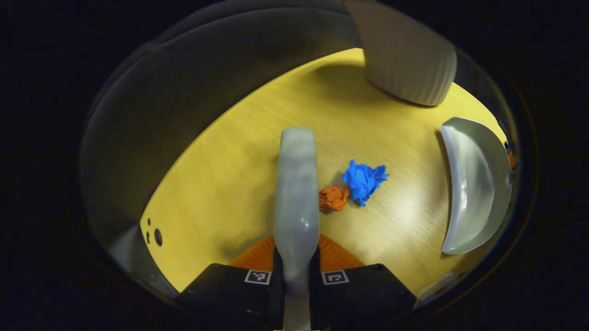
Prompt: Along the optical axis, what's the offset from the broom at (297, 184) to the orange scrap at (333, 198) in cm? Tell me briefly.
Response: Something like 2.5 cm.

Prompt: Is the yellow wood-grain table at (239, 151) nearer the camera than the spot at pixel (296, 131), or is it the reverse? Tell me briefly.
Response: The closer one is the spot at pixel (296, 131).

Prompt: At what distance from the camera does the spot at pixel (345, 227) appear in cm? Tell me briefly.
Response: It's about 14.0 cm away.

